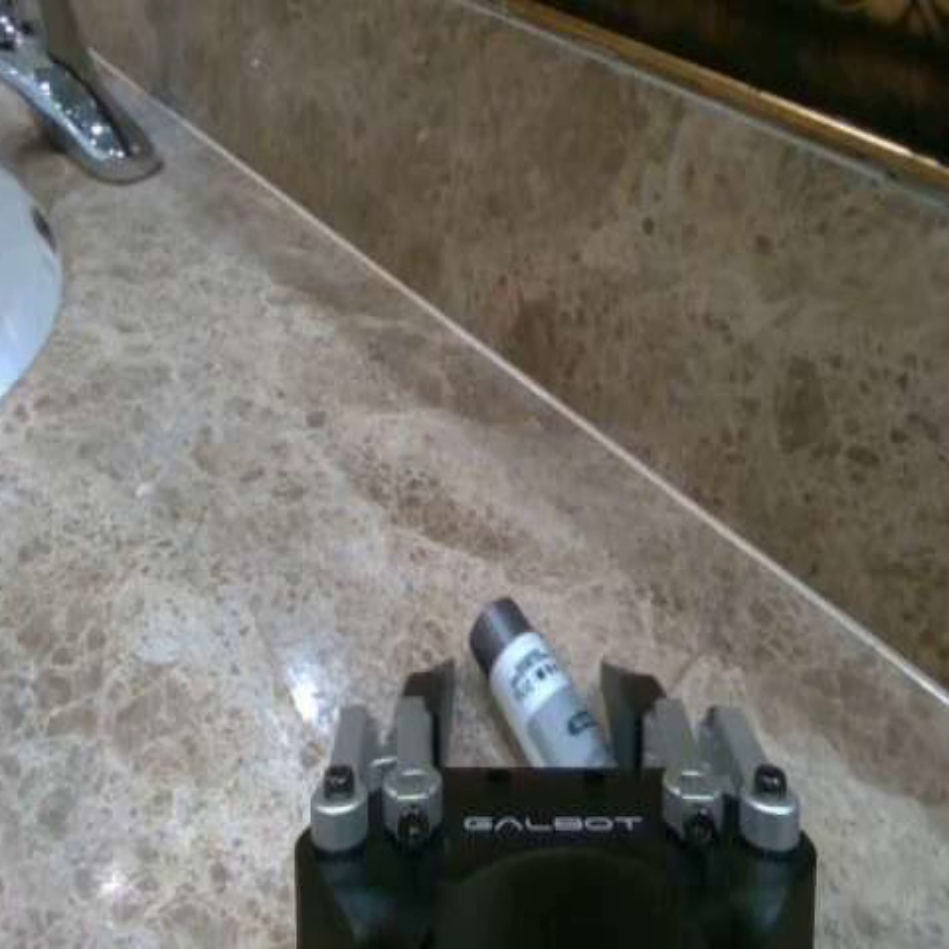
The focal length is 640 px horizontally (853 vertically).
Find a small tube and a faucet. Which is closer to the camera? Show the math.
Small tube: at (552, 722), depth ≈ 19.4 cm
Faucet: at (24, 40), depth ≈ 41.6 cm
Comparison: 19.4 < 41.6
Answer: small tube
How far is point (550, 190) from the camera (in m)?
0.291
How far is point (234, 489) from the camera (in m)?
0.278
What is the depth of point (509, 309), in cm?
33.3
